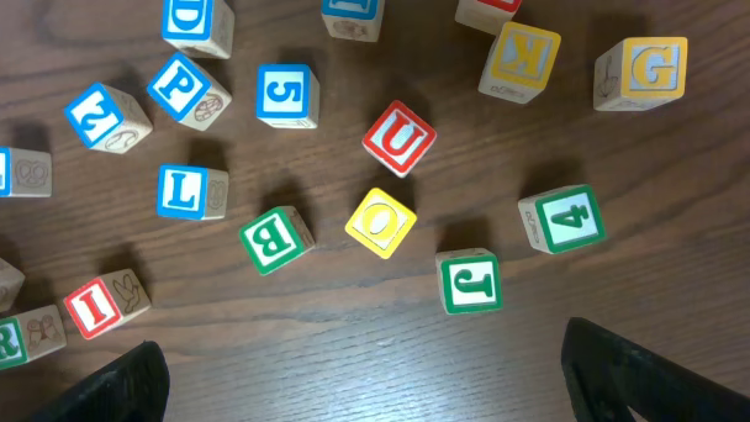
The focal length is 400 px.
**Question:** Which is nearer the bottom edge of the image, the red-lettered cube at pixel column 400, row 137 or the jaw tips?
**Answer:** the jaw tips

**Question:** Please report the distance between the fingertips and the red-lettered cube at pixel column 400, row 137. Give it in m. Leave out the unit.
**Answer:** 0.149

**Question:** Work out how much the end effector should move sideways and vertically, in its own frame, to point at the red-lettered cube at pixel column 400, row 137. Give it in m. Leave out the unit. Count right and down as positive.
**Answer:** 0.026, -0.022

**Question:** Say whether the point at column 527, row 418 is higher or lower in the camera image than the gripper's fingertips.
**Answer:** lower

